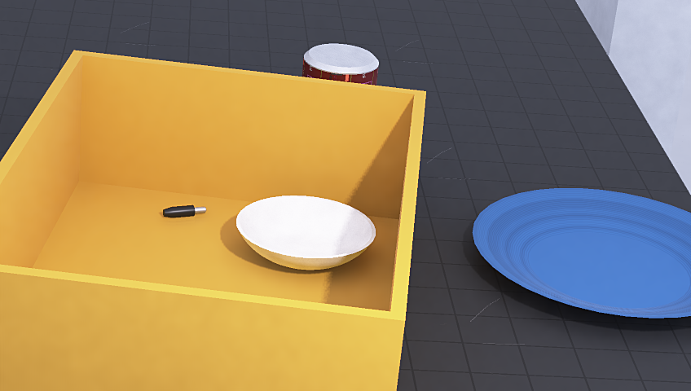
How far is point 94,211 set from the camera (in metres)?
1.42

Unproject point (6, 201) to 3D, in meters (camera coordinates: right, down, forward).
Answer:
(-0.242, 0.004, 1.205)

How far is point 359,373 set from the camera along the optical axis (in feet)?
3.52

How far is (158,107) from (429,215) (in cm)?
25.4

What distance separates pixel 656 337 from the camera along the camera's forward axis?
4.322ft

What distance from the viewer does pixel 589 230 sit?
1.47m

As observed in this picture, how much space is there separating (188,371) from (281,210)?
349 millimetres

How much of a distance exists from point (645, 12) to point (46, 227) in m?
1.24

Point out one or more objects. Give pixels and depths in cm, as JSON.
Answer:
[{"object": "bowl", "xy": [305, 231], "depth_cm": 141.0}, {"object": "plug", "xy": [182, 211], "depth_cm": 141.7}]

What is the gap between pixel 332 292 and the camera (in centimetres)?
132.8

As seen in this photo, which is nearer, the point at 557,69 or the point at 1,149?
the point at 1,149

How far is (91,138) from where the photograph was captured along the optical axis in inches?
57.07

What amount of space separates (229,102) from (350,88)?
0.342 ft

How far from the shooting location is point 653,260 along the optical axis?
143.2 cm

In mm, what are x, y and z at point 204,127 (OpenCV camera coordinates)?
(-120, -58, 1437)

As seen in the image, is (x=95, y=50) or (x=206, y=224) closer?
(x=206, y=224)

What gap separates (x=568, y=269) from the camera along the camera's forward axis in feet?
4.60

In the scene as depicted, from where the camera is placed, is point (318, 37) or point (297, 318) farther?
point (318, 37)
